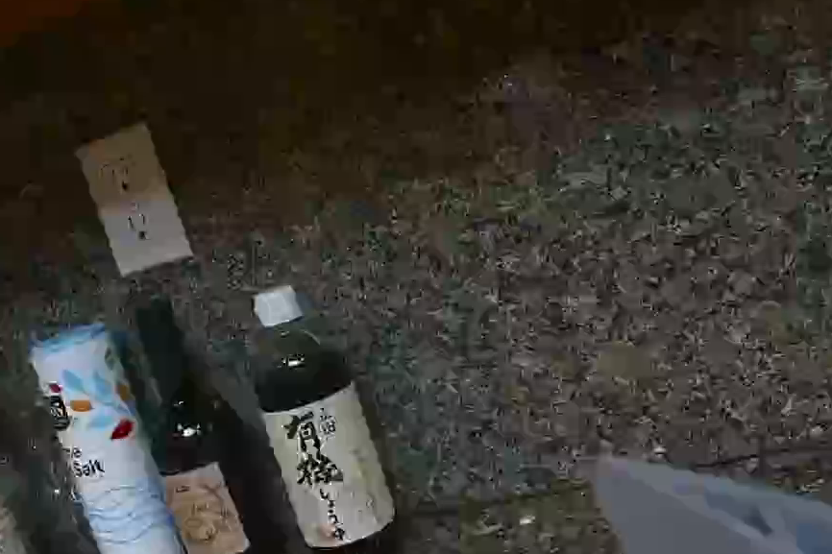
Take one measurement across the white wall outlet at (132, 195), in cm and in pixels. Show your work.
Physical size: about 10.8 cm
Edges: (111, 135), (156, 264)
Apparent size = sqrt((156 - 111)^2 + (264 - 135)^2) = 137 px
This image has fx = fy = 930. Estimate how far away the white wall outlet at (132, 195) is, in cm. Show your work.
Depth = focal length * physical size / apparent size = 930 * 10.8 / 137 = 73.3 cm
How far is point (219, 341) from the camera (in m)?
0.732
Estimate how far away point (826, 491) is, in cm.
53.3
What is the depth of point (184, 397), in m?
0.687
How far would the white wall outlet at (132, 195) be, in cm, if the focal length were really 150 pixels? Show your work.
Depth = focal length * physical size / apparent size = 150 * 10.8 / 137 = 11.8 cm
